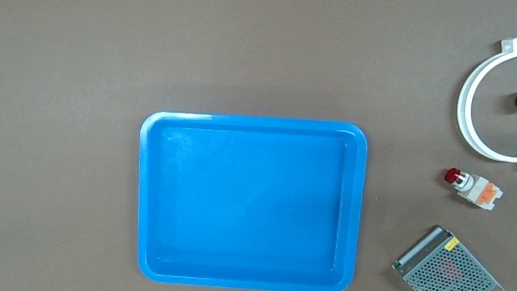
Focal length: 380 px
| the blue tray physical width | 334 millimeters |
